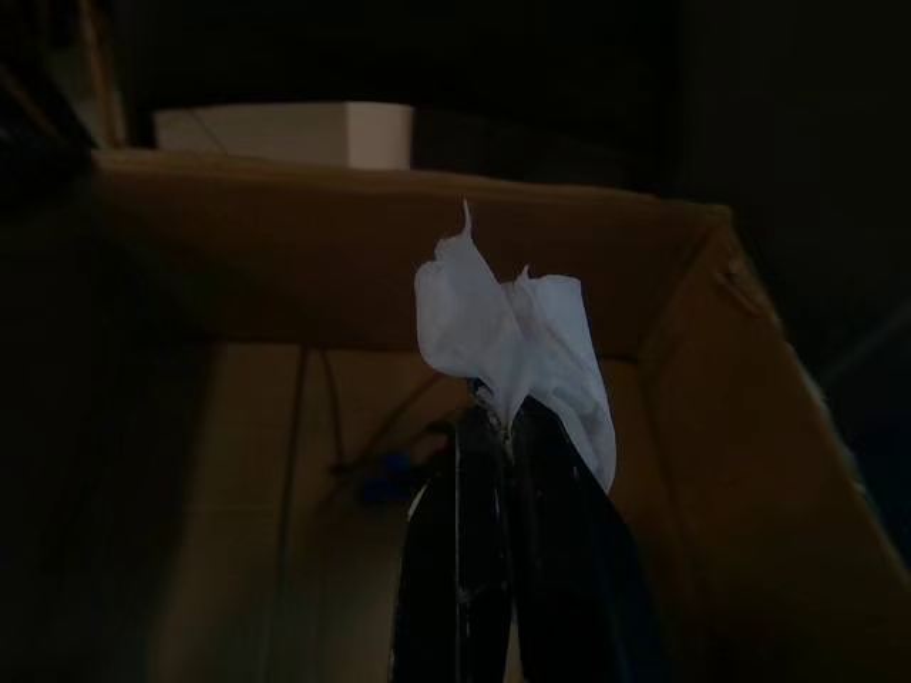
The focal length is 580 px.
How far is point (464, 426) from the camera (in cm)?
9.0
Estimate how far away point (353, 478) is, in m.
0.38
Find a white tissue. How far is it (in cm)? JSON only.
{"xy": [517, 335], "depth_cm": 11.7}
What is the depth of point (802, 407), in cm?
29.3
